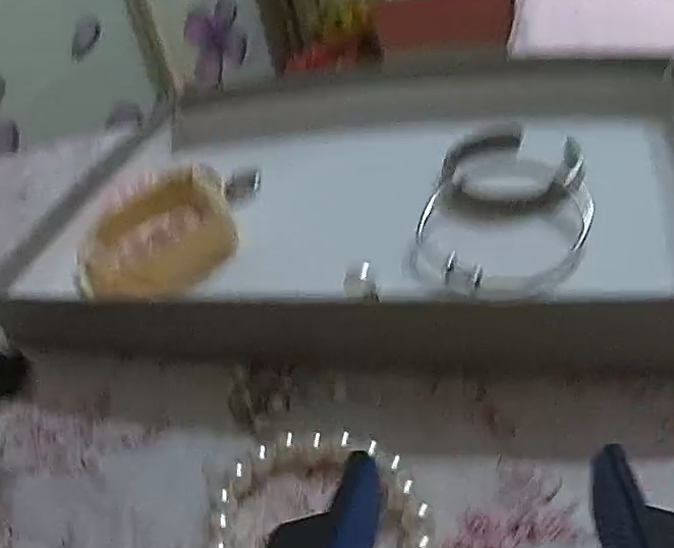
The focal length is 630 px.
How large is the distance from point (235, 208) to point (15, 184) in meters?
0.286

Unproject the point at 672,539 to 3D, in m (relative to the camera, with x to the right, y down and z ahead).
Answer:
(0.047, 0.039, 0.076)

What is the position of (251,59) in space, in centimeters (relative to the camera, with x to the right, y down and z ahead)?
(-31.0, -71.3, 203.1)

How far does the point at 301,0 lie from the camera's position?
2115mm

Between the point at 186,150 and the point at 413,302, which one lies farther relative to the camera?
the point at 186,150

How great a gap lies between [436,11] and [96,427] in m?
1.822

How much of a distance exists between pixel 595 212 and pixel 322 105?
0.620ft

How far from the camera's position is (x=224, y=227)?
0.283 m

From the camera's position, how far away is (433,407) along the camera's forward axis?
194 mm

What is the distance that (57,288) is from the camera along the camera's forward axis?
0.322m

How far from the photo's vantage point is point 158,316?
22.9cm

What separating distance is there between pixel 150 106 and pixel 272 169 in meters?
1.382

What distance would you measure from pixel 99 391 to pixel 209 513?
91mm

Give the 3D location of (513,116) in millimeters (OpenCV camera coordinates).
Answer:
(94, -88, 329)

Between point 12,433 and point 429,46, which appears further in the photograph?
point 429,46

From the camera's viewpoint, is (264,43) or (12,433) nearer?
(12,433)

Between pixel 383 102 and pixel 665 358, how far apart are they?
240mm

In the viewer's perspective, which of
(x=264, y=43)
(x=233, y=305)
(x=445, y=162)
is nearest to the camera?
(x=233, y=305)

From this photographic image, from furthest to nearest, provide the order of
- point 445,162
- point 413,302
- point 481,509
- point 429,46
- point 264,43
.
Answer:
point 264,43 → point 429,46 → point 445,162 → point 413,302 → point 481,509

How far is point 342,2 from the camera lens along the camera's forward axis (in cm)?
196.8

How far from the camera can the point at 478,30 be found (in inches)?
70.29

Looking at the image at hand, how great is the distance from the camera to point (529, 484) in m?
0.162

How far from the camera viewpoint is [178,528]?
0.605 feet
